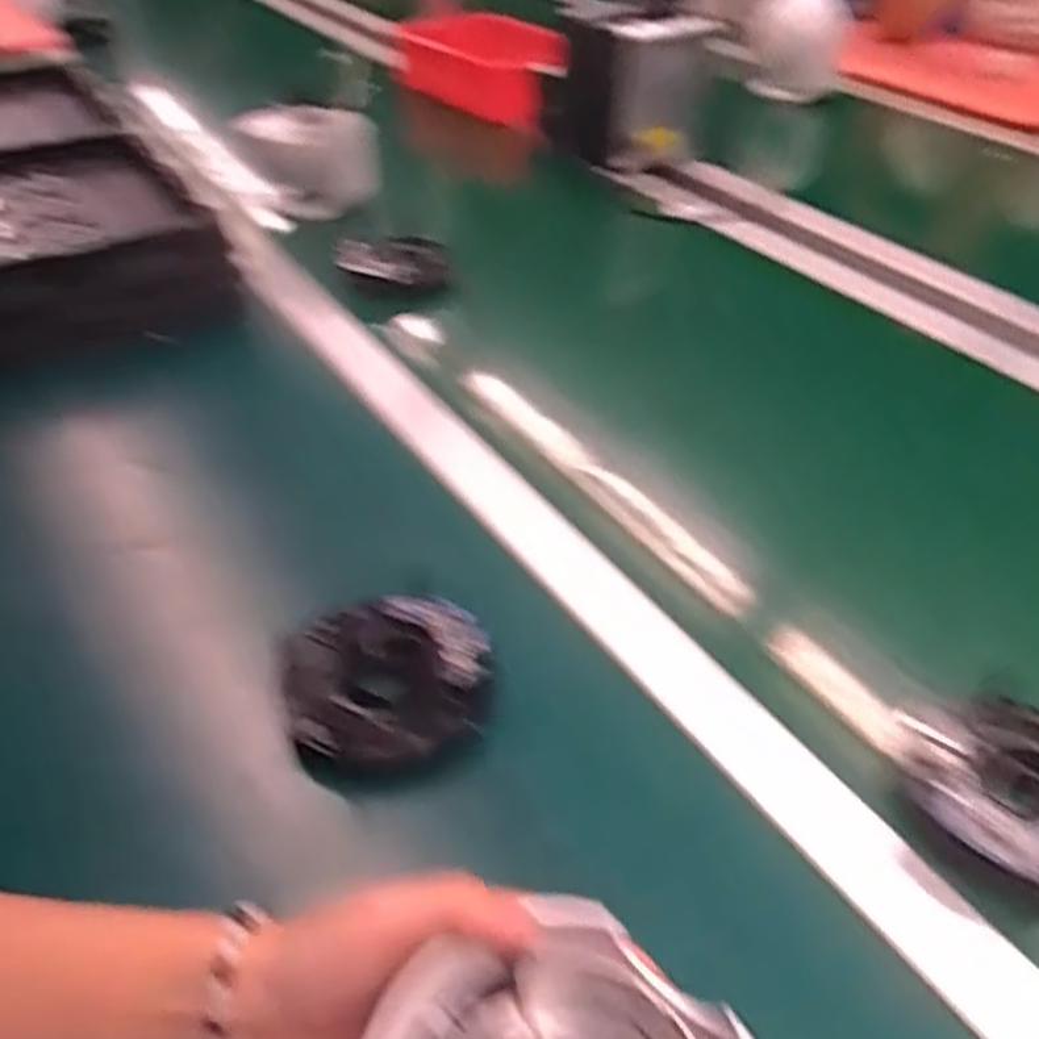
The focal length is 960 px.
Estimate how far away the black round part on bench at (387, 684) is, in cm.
45.4
